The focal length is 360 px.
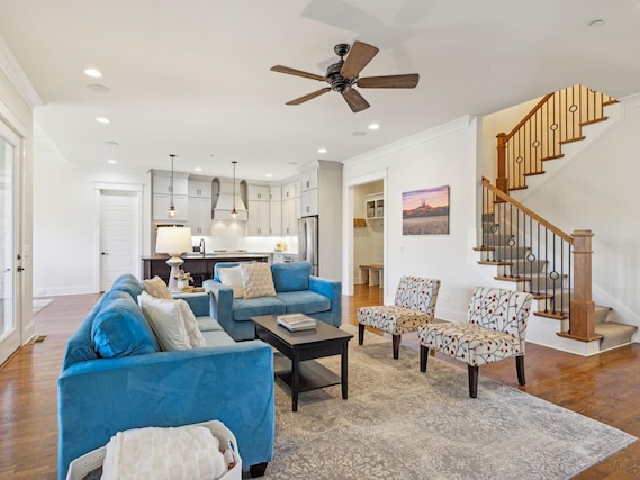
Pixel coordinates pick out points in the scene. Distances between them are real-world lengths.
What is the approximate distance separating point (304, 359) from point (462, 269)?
129 inches

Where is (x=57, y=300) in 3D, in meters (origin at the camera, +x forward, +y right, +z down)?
(6.60, -4.93, 1.14)

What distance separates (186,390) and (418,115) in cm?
426

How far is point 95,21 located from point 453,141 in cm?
432

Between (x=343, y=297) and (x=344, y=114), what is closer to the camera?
(x=344, y=114)

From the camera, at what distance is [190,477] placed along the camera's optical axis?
1334 mm

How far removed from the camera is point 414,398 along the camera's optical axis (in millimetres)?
2663

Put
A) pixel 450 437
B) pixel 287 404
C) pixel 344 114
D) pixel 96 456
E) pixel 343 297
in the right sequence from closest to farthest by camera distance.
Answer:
pixel 96 456
pixel 450 437
pixel 287 404
pixel 344 114
pixel 343 297

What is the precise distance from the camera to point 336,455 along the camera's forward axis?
195 cm

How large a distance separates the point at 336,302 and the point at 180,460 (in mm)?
3242

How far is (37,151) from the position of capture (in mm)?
7149

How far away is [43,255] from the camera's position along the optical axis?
7.24 metres

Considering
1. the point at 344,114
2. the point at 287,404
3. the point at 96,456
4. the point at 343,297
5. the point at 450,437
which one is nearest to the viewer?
the point at 96,456

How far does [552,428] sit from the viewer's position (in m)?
2.27

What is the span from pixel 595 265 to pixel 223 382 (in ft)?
16.2

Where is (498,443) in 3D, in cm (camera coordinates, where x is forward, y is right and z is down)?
(211, 103, 117)

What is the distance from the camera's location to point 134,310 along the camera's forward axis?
186 cm

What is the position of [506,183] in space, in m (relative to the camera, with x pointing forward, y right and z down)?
(5.85, 2.97, -0.90)

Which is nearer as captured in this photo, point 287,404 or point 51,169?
point 287,404

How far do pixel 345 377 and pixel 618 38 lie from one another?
3.44m

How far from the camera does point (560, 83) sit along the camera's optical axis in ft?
12.4

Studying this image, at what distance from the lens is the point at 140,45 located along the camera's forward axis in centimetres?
291

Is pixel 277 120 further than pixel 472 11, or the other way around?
pixel 277 120
